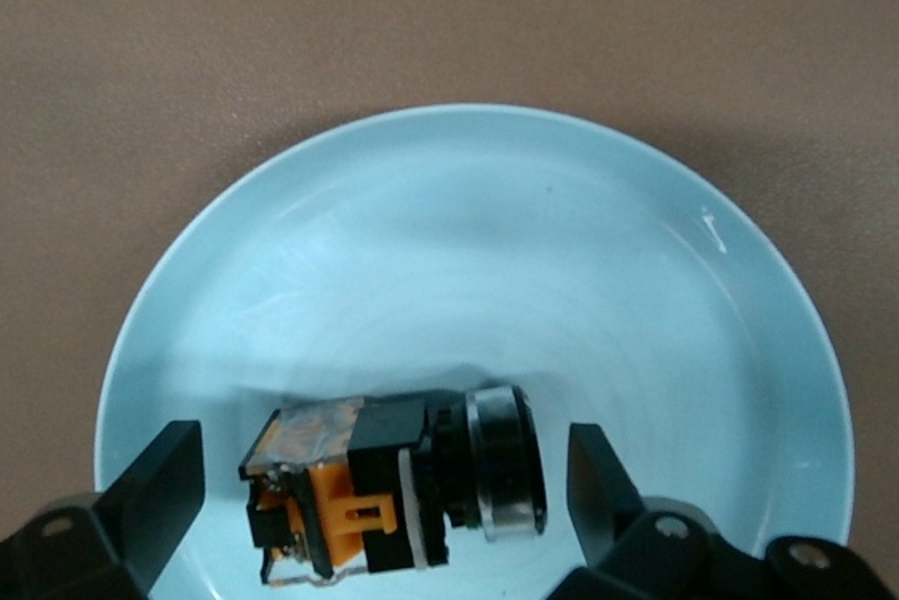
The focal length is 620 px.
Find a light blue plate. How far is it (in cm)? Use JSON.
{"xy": [439, 247], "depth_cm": 15.9}
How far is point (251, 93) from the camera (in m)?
0.16
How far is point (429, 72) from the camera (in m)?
0.16
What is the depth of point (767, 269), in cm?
14.8
